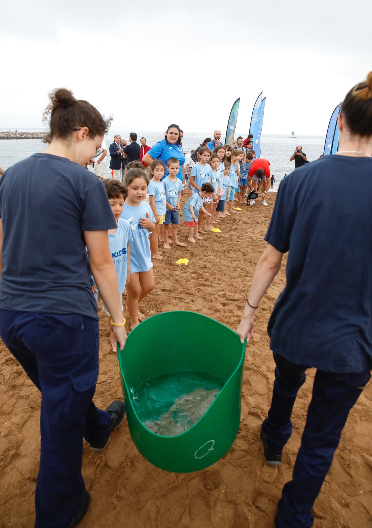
Q: Let me know how far beyond the surface at x=322, y=286 the young boy in blue shirt near x=117, y=242 sits along the viewing direction. A rough figure will do.
A: 1.0 m
Q: Let me know how far beyond the surface at x=86, y=189 the young girl in blue shirt near x=138, y=243 sits along the viewing direction. A rough figure will do.
A: 1.2 m
Q: Distance between the young boy in blue shirt near x=117, y=242 and the young girl in blue shirt near x=138, y=243 please
A rough figure will do.
A: 0.3 m
Q: Estimate the distance between the camera and the surface at x=296, y=333. A rough figure will do.
A: 1.2 m
Q: How far away from the viewer does the surface at x=364, y=308 sit? A rough figure will do.
A: 1.2 m
